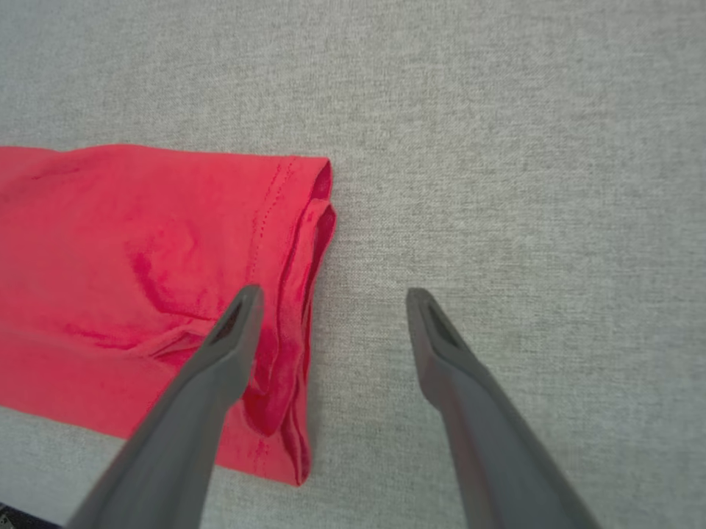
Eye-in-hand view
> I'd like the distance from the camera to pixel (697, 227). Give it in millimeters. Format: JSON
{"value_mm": 119}
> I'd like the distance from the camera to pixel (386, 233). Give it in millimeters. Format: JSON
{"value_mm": 137}
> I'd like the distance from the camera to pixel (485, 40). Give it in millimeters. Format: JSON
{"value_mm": 137}
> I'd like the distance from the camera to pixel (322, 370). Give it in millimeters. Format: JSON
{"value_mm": 140}
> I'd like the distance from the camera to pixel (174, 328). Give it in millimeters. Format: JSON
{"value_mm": 147}
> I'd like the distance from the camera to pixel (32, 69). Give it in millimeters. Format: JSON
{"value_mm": 182}
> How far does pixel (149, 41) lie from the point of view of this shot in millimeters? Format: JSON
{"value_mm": 167}
